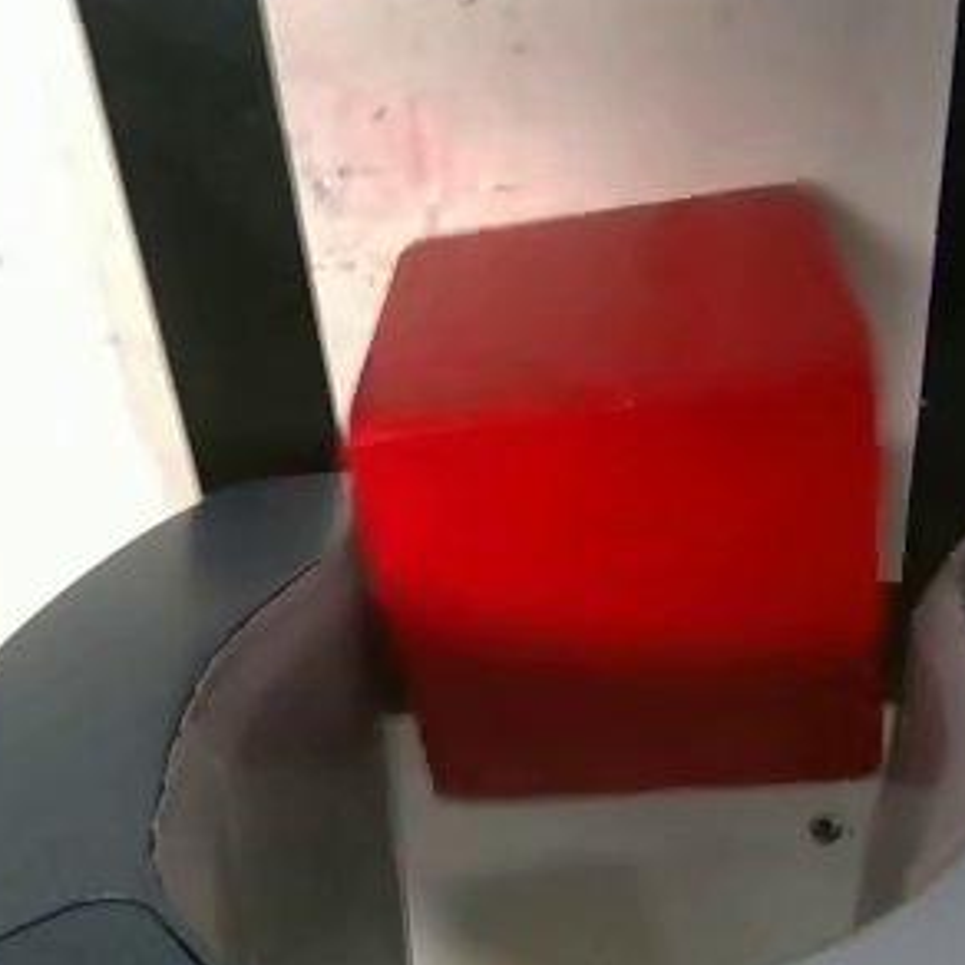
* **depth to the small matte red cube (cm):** 9
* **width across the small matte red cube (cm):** 4
